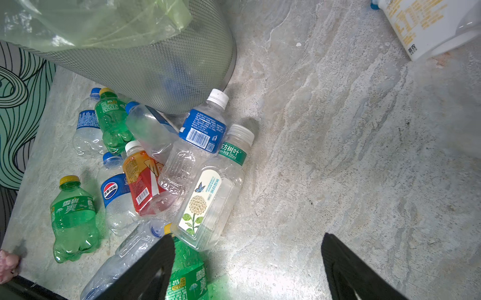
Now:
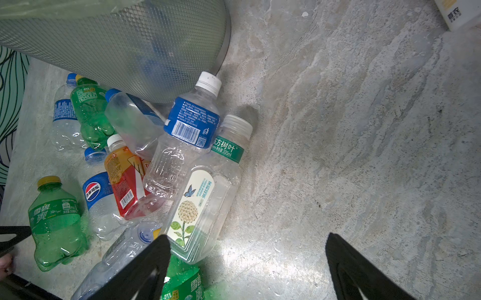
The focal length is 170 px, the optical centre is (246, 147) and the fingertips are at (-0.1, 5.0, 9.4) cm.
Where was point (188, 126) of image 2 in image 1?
[200, 133]
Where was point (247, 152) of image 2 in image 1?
[249, 157]
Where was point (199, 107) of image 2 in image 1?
[210, 117]
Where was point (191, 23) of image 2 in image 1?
[205, 50]
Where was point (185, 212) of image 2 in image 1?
[195, 205]
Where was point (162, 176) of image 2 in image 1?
[176, 175]
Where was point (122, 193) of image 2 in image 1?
[138, 191]
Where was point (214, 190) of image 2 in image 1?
[221, 188]
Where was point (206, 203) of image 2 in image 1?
[214, 198]
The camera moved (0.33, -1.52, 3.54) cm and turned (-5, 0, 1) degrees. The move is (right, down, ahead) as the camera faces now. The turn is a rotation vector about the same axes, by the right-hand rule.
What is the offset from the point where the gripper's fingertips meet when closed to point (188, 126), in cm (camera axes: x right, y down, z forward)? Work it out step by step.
Match in image 1: (200, 133)
Lens distortion: small
Corrected for the turn = (200, 133) rotated by (5, 0, -1) degrees = (199, 119)
Parallax in x = 199 - 188 = 11 px
Pixels from centre = 199 - 246 = -47 px
Depth = (focal length * move right - pixels from centre * move ahead) / parallax = (170 * 0.33 - (-47) * 3.54) / 11 = (56.1 - (-166.38)) / 11 = 222.48 / 11 = 20.2 cm
Right of the camera = (x - centre x) * depth / focal length = (188 - 246) * 20.2 / 170 = -6.9 cm
Down from the camera = (y - centre y) * depth / focal length = (126 - 147) * 20.2 / 170 = -2.5 cm
From the fingertips = (right, down, depth) - fingertips = (-6.9, -2.5, 20.2) - (-0.1, 5.0, 9.4) = (-6.8, -7.5, 10.8) cm
Between the fingers? no
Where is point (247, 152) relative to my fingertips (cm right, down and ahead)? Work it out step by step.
Match in image 1: (249, 157)
Lens distortion: small
Corrected for the turn = (249, 157) rotated by (5, 0, -1) degrees = (249, 142)
Parallax in y = 142 - 152 = -10 px
Pixels from centre = 142 - 147 = -5 px
Depth = (focal length * move down - pixels from centre * move ahead) / parallax = (170 * (-1.52) - (-5) * 3.54) / (-10) = (-258.4 - (-17.7)) / (-10) = -240.7 / (-10) = 24.1 cm
Right of the camera: about 0.0 cm
Down from the camera: about 0.6 cm
From the fingertips = (right, down, depth) - fingertips = (0.0, 0.6, 24.1) - (-0.1, 5.0, 9.4) = (0.1, -4.4, 14.7) cm
Between the fingers? no
